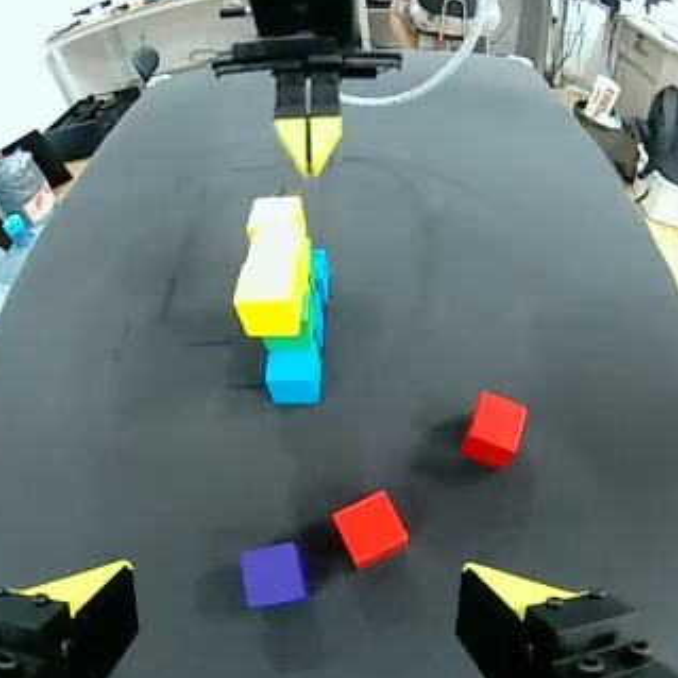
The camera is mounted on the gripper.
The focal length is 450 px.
In a Ken Burns effect going from the red cube at (498, 417) to the yellow cube at (281, 215), does the view drift left or right?
left
If the yellow cube at (281, 215) and the red cube at (498, 417) traded places in a tray, with the red cube at (498, 417) moving to where the yellow cube at (281, 215) is, which way in the image would the red cube at (498, 417) move, right or left?
left
